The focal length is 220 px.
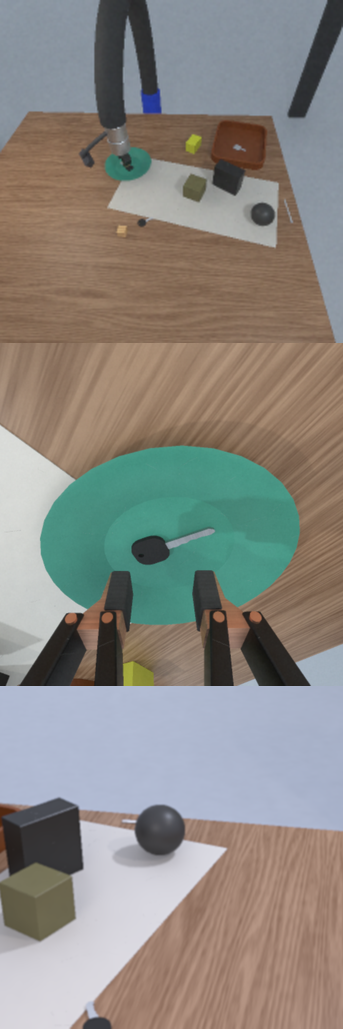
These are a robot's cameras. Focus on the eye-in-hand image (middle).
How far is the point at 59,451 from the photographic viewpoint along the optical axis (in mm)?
111

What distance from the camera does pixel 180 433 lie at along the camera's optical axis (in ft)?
0.366

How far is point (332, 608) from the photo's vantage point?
0.795ft

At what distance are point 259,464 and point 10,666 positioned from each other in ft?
1.186

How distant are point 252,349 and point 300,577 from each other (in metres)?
0.183

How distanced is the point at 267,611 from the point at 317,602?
50 millimetres

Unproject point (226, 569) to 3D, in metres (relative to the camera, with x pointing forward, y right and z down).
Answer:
(0.174, 0.042, 0.043)

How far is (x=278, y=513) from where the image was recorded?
0.130 meters

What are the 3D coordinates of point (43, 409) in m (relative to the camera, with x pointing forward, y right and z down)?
(0.098, -0.059, -0.048)

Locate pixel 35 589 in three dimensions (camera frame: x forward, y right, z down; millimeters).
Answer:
(177, -112, 62)

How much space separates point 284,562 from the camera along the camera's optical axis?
6.13 inches

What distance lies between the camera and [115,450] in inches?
4.46

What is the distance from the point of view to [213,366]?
96mm

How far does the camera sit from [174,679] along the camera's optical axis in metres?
0.346

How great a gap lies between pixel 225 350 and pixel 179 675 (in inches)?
15.54

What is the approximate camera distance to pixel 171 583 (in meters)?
0.182

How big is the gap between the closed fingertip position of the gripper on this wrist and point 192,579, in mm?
67

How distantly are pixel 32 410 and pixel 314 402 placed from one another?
133 mm

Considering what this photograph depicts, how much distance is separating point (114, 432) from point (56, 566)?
0.092 meters
